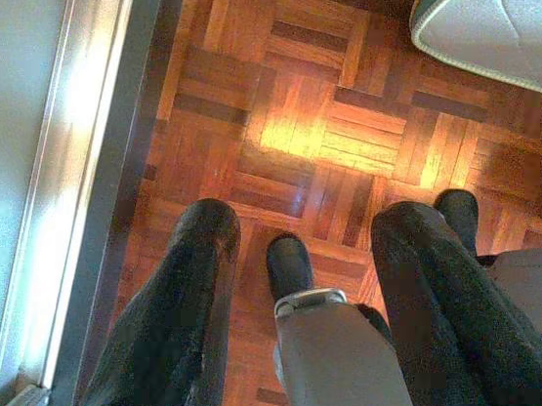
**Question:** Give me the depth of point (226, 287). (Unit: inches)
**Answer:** 3.2

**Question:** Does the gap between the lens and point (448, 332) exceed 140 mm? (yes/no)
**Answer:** No.

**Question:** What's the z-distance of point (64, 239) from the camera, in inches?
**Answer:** 20.2

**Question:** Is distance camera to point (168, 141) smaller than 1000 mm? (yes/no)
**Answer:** Yes.

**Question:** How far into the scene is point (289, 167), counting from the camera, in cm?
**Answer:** 63.5

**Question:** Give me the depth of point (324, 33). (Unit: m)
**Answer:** 0.623

